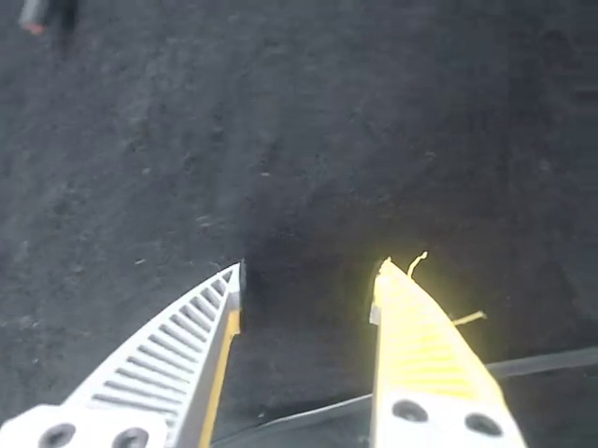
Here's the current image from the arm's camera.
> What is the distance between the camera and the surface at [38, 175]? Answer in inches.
roughly 4.6 inches
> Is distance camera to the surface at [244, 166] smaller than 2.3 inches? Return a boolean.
false
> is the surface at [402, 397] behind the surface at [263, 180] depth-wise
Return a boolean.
false
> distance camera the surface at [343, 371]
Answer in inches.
roughly 5.1 inches
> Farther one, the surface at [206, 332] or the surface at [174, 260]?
the surface at [174, 260]
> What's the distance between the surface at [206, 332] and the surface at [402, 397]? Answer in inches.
roughly 1.7 inches
